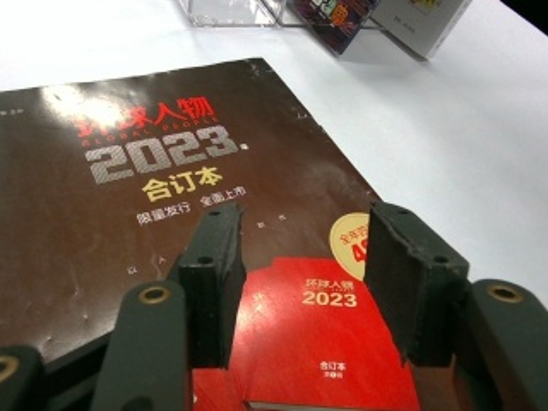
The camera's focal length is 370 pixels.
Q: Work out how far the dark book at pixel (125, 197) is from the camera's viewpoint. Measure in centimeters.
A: approximately 17.8 cm
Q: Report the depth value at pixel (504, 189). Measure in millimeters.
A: approximately 261 mm
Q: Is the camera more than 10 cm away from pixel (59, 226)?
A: yes
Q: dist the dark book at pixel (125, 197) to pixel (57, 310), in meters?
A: approximately 0.059 m
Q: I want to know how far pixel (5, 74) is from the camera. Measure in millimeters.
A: approximately 210 mm
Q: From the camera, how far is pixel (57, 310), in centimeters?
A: approximately 14.1 cm
